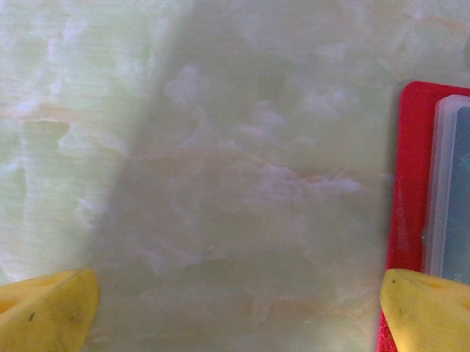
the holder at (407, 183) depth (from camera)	101 mm.
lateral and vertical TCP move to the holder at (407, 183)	Right: 59 mm, up: 21 mm.
